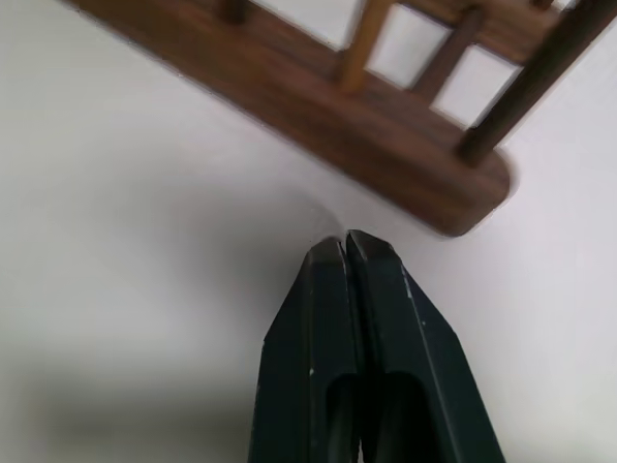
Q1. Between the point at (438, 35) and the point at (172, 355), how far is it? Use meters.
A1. 0.167 meters.

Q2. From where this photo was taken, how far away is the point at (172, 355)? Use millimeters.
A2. 91 millimeters.

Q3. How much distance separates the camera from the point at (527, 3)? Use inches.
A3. 6.5 inches.

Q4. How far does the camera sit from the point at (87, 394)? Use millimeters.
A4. 84 millimeters.

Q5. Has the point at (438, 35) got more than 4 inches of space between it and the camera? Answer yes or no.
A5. Yes.

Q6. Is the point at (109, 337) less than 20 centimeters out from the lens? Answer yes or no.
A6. Yes.

